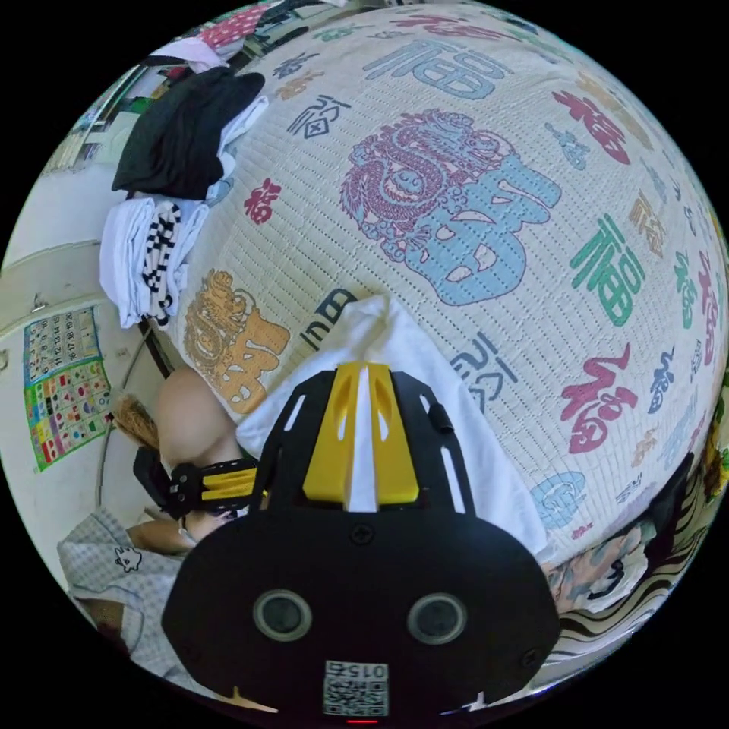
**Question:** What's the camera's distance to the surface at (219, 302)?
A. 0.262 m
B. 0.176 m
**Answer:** A. 0.262 m

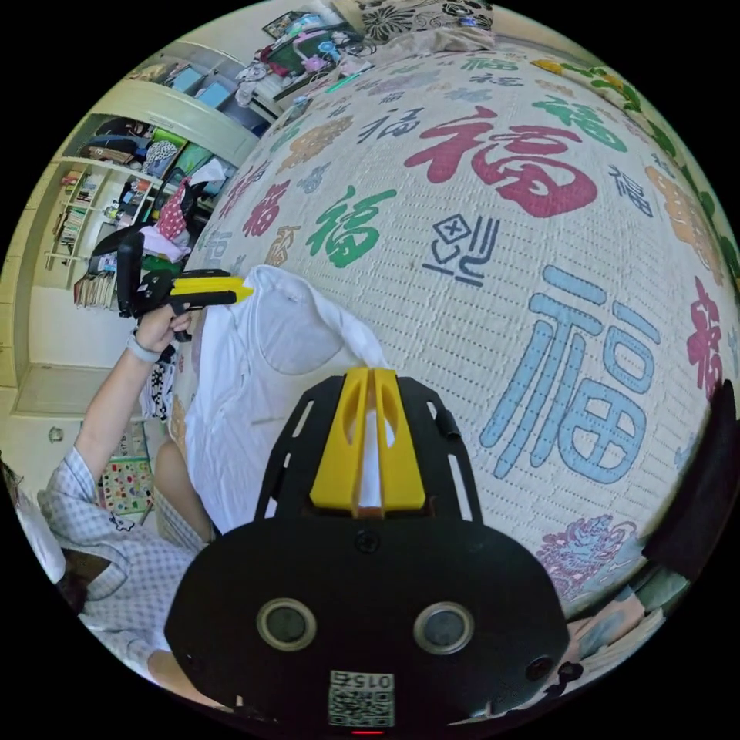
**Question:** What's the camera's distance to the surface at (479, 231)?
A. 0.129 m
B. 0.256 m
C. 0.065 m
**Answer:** A. 0.129 m

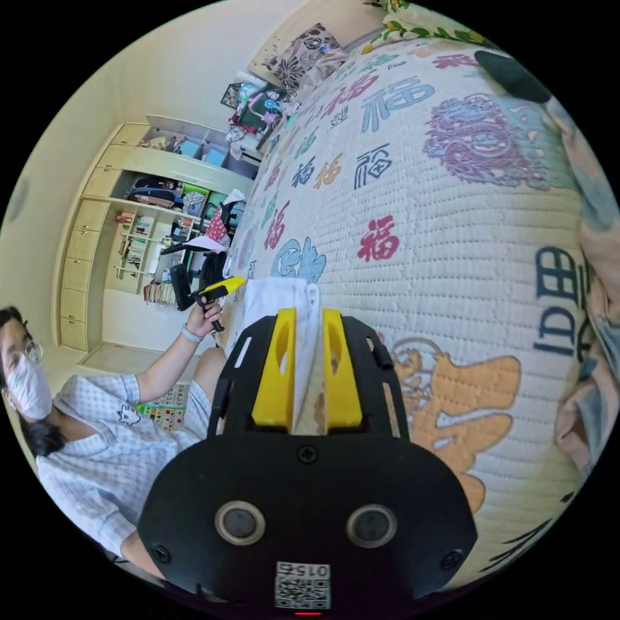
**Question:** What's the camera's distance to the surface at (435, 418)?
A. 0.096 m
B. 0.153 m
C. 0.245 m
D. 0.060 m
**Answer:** A. 0.096 m

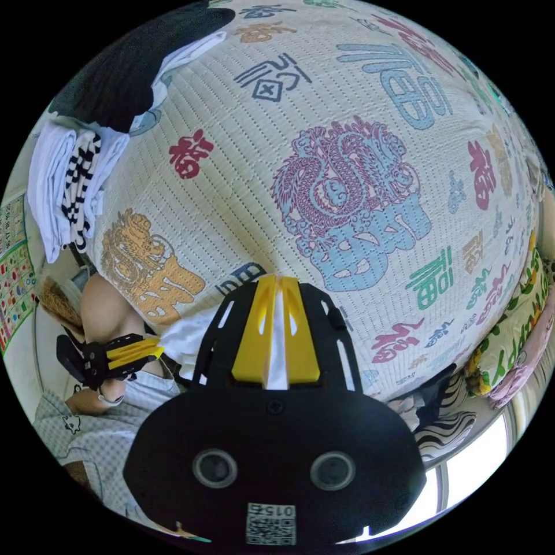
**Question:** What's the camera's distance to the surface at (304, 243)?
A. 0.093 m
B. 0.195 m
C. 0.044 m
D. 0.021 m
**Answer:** B. 0.195 m

